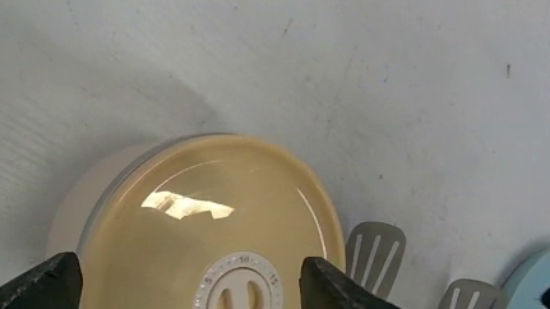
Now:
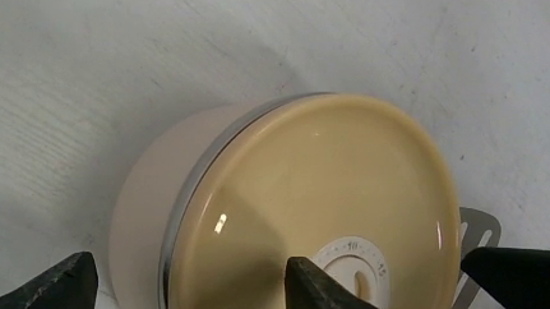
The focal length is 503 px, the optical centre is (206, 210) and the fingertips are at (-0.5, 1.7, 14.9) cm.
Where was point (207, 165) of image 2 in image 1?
[109, 195]
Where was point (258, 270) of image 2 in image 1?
[158, 282]
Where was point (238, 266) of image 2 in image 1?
[138, 278]
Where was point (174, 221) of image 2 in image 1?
[83, 242]
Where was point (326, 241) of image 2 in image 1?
[219, 256]
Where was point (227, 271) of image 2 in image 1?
[129, 282]
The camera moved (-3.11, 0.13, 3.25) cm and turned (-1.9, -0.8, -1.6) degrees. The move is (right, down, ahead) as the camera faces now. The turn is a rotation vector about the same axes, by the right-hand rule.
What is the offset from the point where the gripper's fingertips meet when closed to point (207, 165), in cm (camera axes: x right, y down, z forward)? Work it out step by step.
In image 1: (109, 195)
Lens distortion: small
Corrected for the turn = (109, 195) rotated by (1.9, 0.8, 1.6) degrees = (117, 176)
Parallax in x = 117 - 207 = -90 px
Pixels from centre = 117 - 206 = -89 px
Depth = (focal length × move right - pixels from centre × move ahead) / parallax = (503 × (-3.11) - (-89) × 3.25) / (-90) = (-1564.33 - (-289.25)) / (-90) = -1275.08 / (-90) = 14.2 cm
Right of the camera = (x - centre x) × depth / focal length = (207 - 206) × 14.2 / 503 = 0.0 cm
Down from the camera = (y - centre y) × depth / focal length = (165 - 210) × 14.2 / 503 = -1.3 cm
Offset = (right, down, depth) - fingertips = (0.0, -1.3, 14.2) - (-0.5, 1.7, 14.9) = (0.5, -3.0, -0.7) cm
If I closed now, would that point be between the fingertips? no
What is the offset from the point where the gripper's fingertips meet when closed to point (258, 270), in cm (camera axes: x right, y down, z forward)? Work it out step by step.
In image 1: (158, 282)
Lens distortion: small
Corrected for the turn = (158, 282) rotated by (1.9, 0.8, 1.6) degrees = (164, 264)
Parallax in x = 164 - 258 = -94 px
Pixels from centre = 164 - 206 = -42 px
Depth = (focal length × move right - pixels from centre × move ahead) / parallax = (503 × (-3.11) - (-42) × 3.25) / (-94) = (-1564.33 - (-136.5)) / (-94) = -1427.83 / (-94) = 15.2 cm
Right of the camera = (x - centre x) × depth / focal length = (258 - 206) × 15.2 / 503 = 1.6 cm
Down from the camera = (y - centre y) × depth / focal length = (270 - 210) × 15.2 / 503 = 1.8 cm
Offset = (right, down, depth) - fingertips = (1.6, 1.8, 15.2) - (-0.5, 1.7, 14.9) = (2.1, 0.1, 0.3) cm
If I closed now, would that point be between the fingertips? maybe
